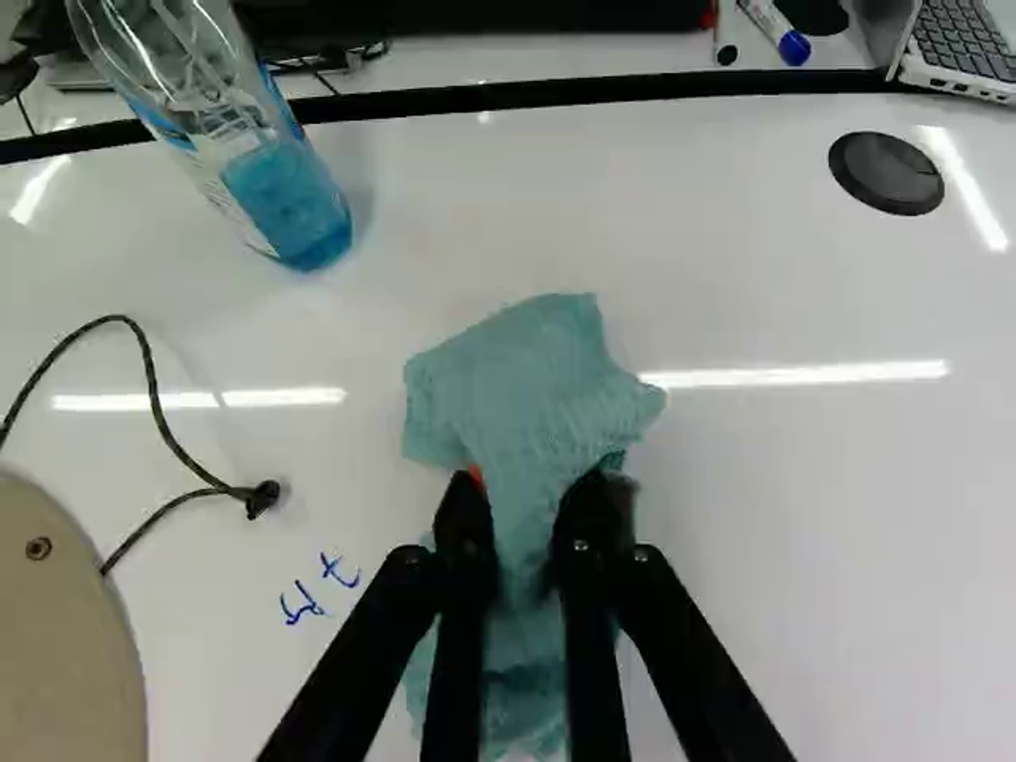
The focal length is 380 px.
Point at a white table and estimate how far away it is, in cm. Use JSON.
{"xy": [812, 558], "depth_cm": 19.4}
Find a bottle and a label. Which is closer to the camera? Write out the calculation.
Bottle: at (296, 203), depth ≈ 22.2 cm
Label: at (210, 177), depth ≈ 19.2 cm
Compare the depths: 19.2 < 22.2
Closer to the camera: label
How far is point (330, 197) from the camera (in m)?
0.24
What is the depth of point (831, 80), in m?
0.32
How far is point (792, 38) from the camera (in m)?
0.32
